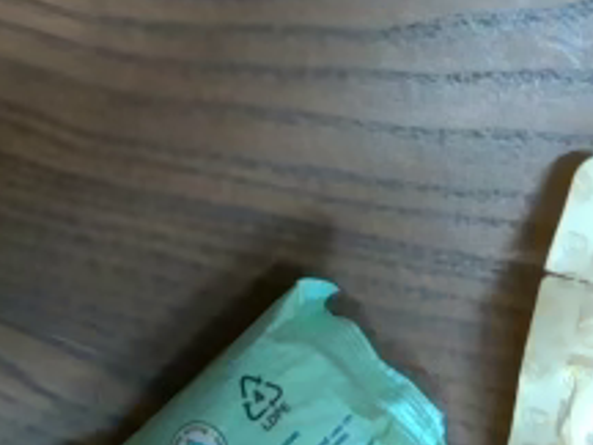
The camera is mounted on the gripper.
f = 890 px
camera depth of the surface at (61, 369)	8in
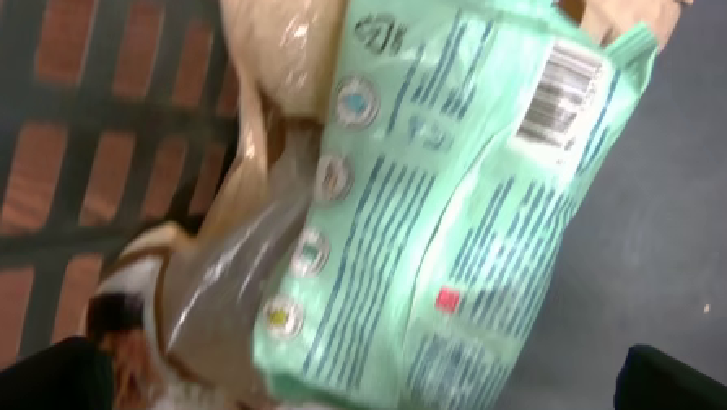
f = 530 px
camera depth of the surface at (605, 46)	6in
